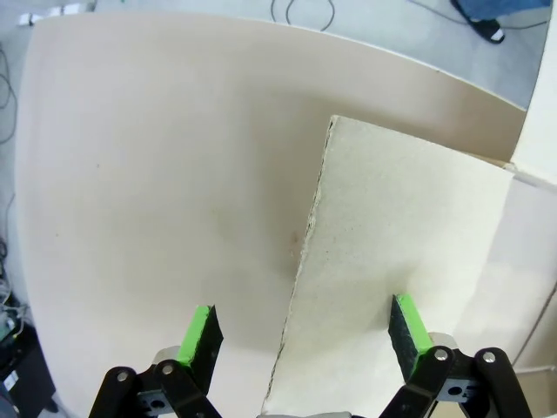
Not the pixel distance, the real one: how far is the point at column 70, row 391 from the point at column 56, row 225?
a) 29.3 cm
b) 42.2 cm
a) 29.3 cm

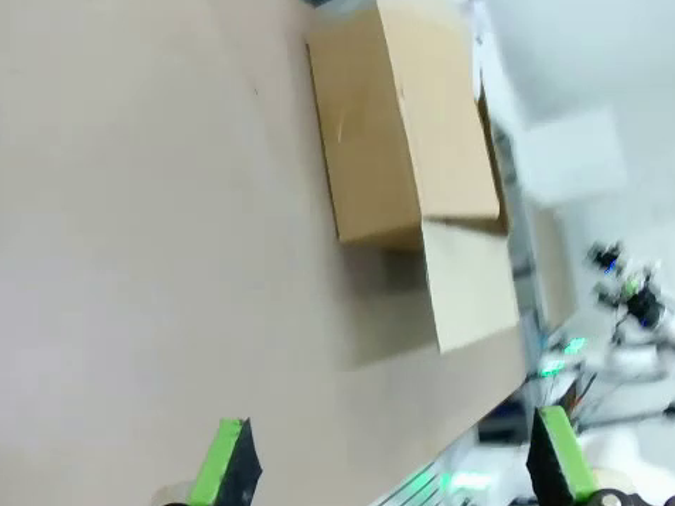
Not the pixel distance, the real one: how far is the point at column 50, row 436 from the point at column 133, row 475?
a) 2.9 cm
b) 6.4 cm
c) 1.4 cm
b) 6.4 cm

